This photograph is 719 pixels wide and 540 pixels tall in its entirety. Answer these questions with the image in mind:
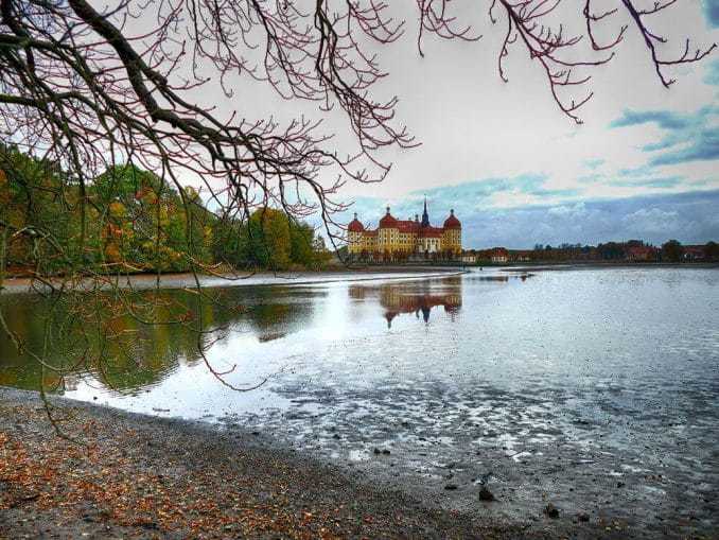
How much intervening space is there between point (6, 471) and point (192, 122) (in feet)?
15.2

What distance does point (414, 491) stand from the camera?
6191 millimetres

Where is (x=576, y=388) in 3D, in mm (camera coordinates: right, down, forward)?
(4225, 2314, 10859)

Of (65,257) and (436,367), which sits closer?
(65,257)

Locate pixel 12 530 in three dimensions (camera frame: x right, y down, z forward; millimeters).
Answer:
(-3025, 2272, 4855)

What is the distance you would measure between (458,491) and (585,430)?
124 inches

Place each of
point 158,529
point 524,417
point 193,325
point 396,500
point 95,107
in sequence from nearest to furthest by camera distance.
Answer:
point 95,107, point 158,529, point 396,500, point 524,417, point 193,325

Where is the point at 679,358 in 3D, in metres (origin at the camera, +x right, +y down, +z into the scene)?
(7.84, 2.16, 13.66)

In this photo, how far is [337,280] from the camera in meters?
61.2

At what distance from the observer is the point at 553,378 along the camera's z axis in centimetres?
1177

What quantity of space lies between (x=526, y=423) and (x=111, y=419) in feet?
21.3

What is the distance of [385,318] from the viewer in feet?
73.3

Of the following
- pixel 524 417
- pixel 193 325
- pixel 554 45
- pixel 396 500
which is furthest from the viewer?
pixel 193 325

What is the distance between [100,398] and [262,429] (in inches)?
153

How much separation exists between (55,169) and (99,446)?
12.7 ft

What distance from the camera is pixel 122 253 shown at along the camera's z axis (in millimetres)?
4695

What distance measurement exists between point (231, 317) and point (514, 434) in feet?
54.1

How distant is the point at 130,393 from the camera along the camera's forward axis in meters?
10.9

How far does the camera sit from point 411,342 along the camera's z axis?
16531mm

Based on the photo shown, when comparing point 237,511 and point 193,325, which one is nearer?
point 237,511

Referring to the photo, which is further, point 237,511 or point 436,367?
point 436,367

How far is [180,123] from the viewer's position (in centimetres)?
451

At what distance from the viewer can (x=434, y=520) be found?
5.49 meters
